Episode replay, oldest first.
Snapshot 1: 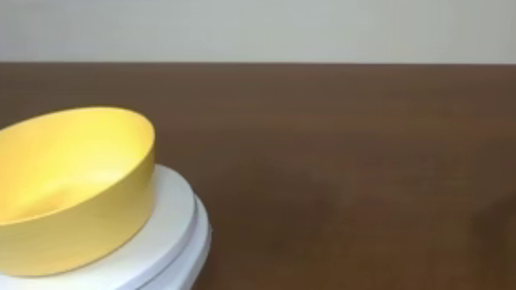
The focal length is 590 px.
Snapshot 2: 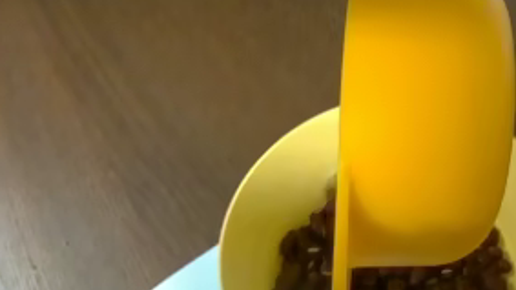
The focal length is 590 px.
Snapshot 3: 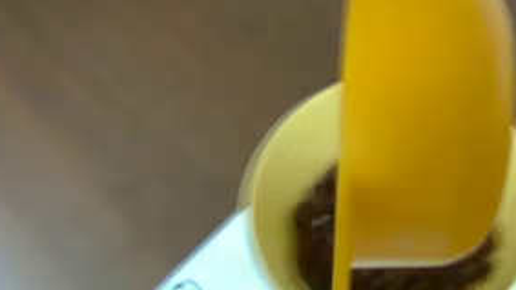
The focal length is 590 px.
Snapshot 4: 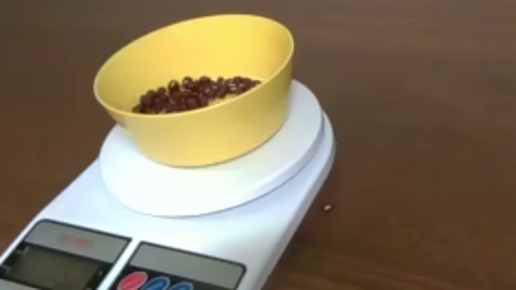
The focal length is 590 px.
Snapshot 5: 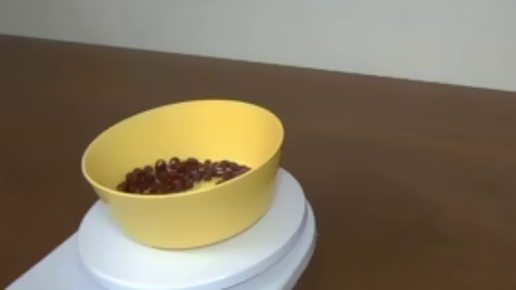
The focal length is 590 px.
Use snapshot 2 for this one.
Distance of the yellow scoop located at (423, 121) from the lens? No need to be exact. around 103 mm
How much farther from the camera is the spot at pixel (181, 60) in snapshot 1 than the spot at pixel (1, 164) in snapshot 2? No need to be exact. 288 mm
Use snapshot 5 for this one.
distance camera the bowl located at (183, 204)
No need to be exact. around 320 mm
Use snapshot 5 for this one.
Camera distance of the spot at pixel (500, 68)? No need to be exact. around 579 mm
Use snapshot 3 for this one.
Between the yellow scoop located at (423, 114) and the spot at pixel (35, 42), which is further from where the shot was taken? the spot at pixel (35, 42)
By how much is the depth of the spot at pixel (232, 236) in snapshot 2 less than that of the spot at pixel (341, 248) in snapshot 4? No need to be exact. 107 mm
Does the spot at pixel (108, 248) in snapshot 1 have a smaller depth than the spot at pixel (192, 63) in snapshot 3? yes
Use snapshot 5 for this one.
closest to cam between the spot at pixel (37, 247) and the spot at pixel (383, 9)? the spot at pixel (37, 247)
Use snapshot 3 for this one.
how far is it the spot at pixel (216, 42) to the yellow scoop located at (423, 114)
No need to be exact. around 321 mm
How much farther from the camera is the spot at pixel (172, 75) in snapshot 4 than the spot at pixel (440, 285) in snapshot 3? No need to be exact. 167 mm
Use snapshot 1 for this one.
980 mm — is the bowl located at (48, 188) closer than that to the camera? yes
